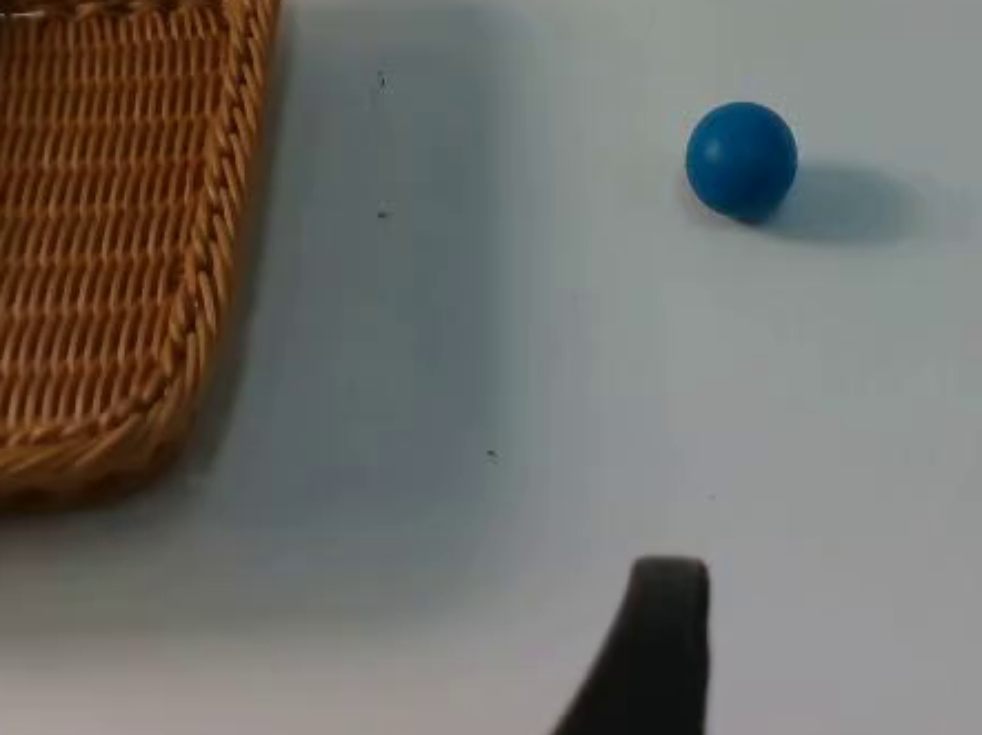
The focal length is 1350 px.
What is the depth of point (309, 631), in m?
0.395
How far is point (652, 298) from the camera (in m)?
0.477
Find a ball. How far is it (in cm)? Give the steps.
Position in the image: (740, 158)
Edge pixels: (715, 212), (767, 107)
Size in the image = √((767 − 715)² + (212 − 107)²) = 117 px
Actual size ≈ 4.2 cm
Depth = focal length × actual size / size in the image = 1350 × 4.2 / 117 = 48.5 cm
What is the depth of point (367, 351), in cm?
46.0
